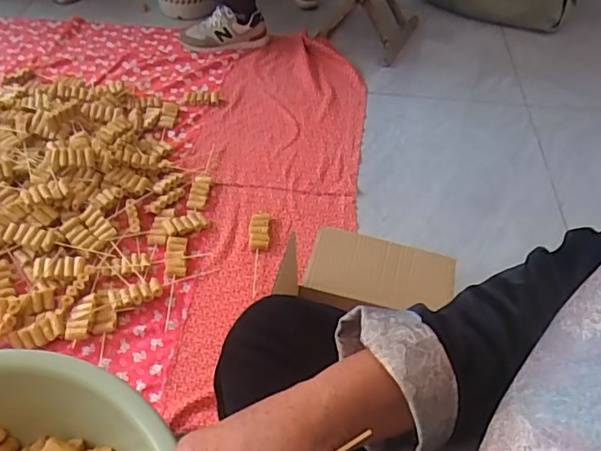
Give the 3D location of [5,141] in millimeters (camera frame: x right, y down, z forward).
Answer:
(-688, -196, 1202)

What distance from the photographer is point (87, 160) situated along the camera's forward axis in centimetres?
113.5

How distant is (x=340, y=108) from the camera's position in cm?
155.7

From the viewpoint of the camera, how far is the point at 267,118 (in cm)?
145.0

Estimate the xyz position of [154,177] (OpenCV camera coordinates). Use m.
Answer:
(-0.340, -0.110, 1.219)

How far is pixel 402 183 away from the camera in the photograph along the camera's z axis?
1.324 metres

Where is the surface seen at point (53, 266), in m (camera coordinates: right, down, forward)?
(-0.478, 0.080, 0.993)

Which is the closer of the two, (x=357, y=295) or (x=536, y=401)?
(x=536, y=401)

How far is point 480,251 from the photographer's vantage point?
1215mm

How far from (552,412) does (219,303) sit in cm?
84.9

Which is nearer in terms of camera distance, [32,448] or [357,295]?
[32,448]

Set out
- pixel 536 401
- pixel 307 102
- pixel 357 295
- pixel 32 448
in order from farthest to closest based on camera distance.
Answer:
pixel 307 102, pixel 357 295, pixel 32 448, pixel 536 401

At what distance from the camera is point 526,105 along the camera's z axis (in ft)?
5.408

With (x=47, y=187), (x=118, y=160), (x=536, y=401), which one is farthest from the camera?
(x=118, y=160)

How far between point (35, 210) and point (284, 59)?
0.945 metres

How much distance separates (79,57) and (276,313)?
142.0 centimetres

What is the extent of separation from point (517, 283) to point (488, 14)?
2028mm

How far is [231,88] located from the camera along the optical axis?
153.7 cm

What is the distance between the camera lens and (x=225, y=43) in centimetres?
166.3

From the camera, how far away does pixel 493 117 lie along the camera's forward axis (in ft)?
5.106

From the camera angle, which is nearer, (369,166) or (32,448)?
(32,448)

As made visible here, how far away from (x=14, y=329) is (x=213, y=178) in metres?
0.556

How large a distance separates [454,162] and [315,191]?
0.373 metres
